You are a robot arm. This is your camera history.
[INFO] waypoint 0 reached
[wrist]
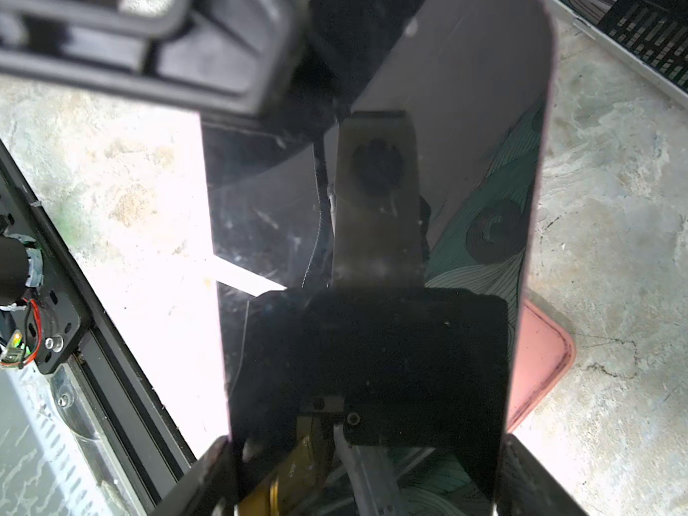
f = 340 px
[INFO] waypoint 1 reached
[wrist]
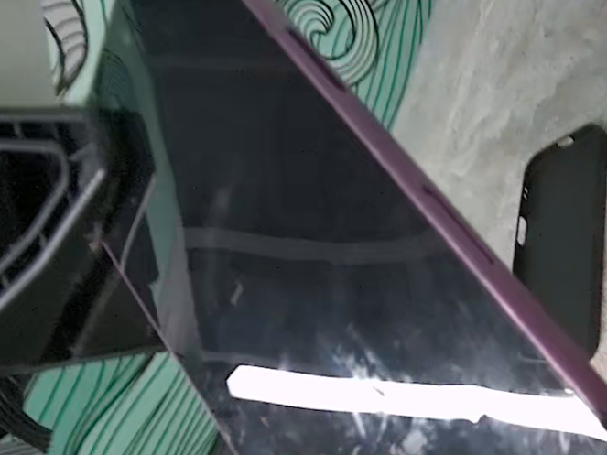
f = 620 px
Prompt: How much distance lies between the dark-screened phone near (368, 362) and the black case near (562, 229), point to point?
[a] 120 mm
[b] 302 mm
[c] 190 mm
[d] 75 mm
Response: [b] 302 mm

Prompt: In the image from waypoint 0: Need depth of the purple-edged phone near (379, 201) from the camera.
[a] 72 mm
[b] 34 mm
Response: [a] 72 mm

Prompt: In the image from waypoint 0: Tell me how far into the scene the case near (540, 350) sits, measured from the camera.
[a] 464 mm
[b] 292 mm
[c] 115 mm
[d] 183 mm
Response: [d] 183 mm

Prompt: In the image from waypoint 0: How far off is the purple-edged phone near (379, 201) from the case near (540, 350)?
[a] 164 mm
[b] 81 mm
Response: [a] 164 mm

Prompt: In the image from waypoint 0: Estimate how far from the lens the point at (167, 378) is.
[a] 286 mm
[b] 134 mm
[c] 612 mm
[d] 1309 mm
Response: [a] 286 mm

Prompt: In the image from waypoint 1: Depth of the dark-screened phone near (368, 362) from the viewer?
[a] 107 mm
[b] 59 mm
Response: [a] 107 mm

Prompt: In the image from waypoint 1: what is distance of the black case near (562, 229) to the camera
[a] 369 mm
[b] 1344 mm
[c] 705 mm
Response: [a] 369 mm

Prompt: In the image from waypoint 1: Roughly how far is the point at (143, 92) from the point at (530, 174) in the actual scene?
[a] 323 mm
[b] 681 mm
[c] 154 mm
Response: [a] 323 mm

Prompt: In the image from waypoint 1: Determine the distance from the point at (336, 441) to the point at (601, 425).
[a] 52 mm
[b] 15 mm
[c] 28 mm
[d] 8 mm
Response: [a] 52 mm

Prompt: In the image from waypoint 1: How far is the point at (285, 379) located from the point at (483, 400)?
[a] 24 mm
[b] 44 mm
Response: [b] 44 mm

